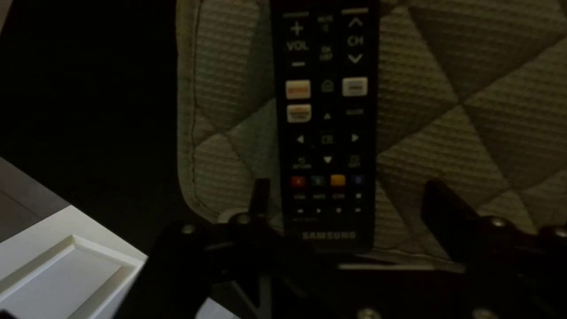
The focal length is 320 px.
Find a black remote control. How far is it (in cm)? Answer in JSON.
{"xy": [324, 30], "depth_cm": 12.8}
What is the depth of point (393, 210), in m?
0.173
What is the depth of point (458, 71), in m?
0.148
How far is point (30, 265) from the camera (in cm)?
78.5
